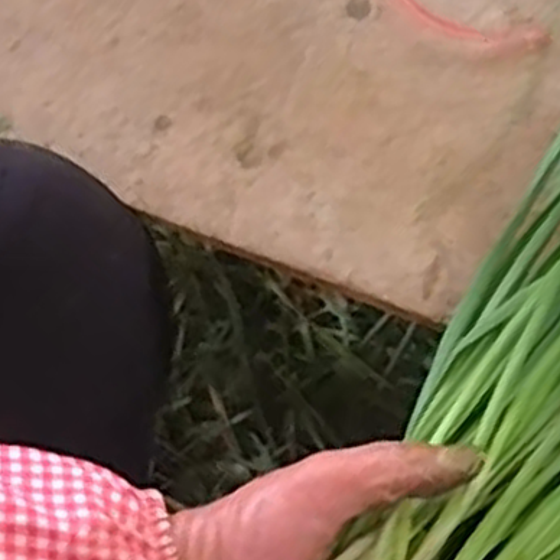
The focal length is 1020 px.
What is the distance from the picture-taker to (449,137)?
1.425ft

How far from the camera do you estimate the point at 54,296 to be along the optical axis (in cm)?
36.8

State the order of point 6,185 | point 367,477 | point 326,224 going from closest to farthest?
point 367,477 → point 6,185 → point 326,224

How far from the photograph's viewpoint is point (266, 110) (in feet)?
1.44

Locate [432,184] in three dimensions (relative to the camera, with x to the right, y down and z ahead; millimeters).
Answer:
(63, -39, 428)

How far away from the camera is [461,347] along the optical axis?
379 mm

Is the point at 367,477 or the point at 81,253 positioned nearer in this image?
the point at 367,477

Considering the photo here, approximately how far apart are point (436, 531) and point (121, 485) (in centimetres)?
10.8

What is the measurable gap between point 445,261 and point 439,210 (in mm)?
23

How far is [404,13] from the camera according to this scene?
17.70 inches

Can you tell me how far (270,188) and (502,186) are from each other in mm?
96

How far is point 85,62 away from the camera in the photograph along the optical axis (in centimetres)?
44.7

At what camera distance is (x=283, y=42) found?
0.45 meters

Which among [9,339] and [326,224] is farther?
[326,224]

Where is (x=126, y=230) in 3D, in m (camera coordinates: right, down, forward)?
(-0.058, -0.019, 0.390)

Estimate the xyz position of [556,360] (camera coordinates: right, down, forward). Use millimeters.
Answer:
(100, 29, 369)

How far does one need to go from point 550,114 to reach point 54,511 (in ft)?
0.85

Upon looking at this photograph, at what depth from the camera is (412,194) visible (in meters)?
0.43

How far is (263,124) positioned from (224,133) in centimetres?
1.7

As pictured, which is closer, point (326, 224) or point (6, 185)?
point (6, 185)

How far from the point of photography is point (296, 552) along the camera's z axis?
0.33 metres

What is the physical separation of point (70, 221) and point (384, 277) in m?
0.13

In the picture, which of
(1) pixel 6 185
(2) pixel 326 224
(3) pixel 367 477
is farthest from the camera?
(2) pixel 326 224
